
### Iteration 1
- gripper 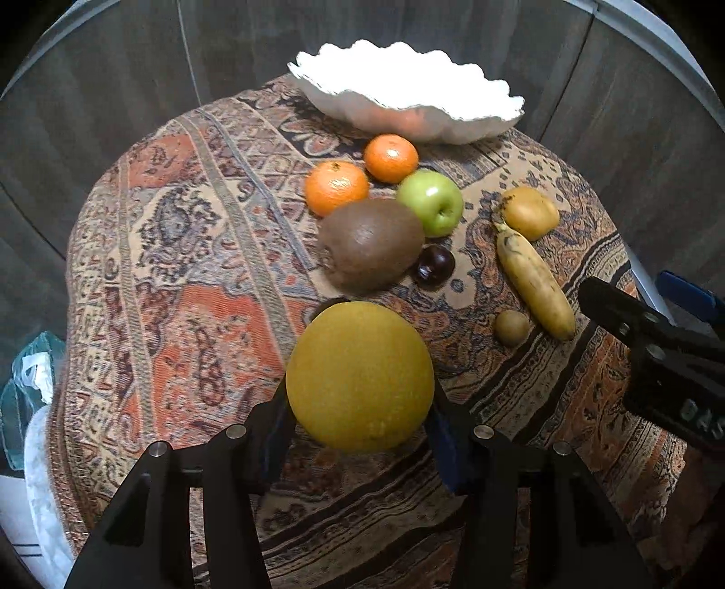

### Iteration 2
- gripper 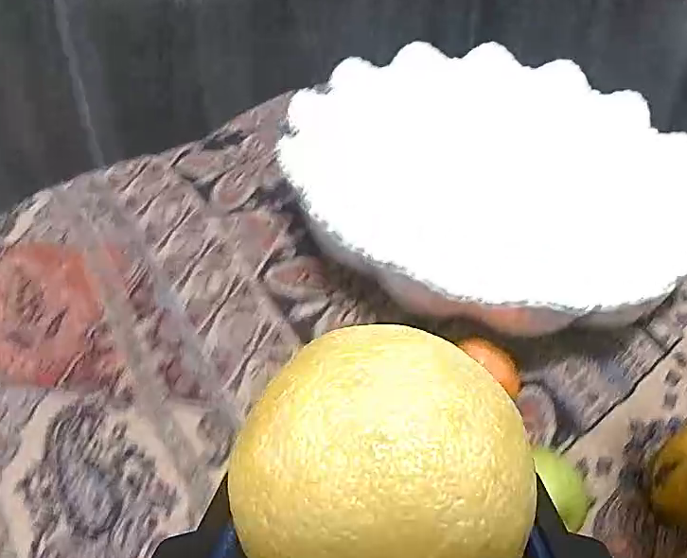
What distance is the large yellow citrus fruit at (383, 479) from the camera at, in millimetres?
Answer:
78 millimeters
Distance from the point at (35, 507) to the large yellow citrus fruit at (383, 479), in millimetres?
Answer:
240 millimeters
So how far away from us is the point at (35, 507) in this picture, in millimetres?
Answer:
240 millimeters
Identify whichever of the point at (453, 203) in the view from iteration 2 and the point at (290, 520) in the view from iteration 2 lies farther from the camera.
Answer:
The point at (453, 203) in the view from iteration 2
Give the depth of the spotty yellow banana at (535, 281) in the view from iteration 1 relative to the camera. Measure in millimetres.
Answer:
165 millimeters
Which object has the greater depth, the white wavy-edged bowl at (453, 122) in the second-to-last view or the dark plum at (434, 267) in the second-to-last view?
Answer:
The white wavy-edged bowl
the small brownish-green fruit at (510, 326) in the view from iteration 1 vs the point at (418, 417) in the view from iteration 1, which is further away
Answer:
The small brownish-green fruit at (510, 326) in the view from iteration 1
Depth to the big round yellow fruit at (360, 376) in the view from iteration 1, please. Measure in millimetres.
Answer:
81 millimeters
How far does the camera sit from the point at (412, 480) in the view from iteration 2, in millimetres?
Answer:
78 millimeters
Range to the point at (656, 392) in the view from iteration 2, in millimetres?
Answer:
290 millimeters
